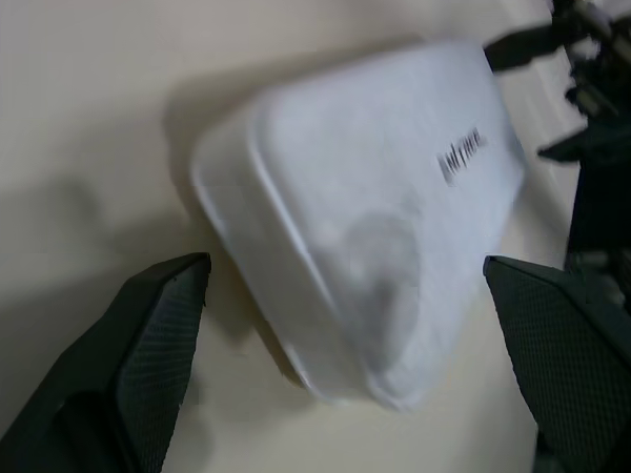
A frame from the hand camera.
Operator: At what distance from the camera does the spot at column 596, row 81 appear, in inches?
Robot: approx. 8.7 in
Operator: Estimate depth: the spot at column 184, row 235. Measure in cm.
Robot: approx. 10.0 cm
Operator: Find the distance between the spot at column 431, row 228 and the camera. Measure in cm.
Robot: approx. 12.1 cm
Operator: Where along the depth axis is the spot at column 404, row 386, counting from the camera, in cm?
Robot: approx. 9.8 cm
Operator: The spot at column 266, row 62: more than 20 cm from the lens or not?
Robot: no
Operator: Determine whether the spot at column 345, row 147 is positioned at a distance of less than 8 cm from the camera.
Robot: no
